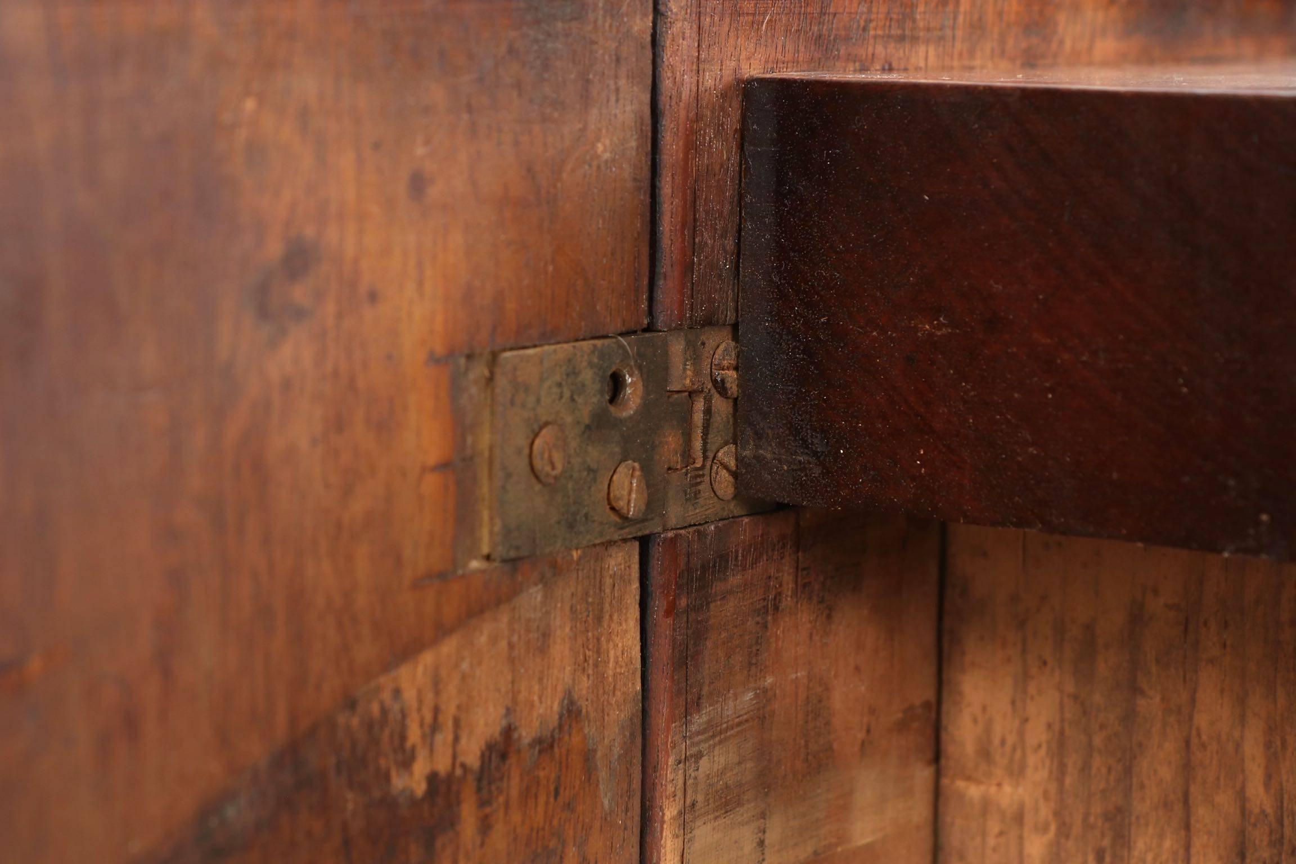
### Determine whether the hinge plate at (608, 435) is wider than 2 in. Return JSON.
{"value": false}

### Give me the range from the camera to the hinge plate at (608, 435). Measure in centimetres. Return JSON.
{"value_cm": 42.4}

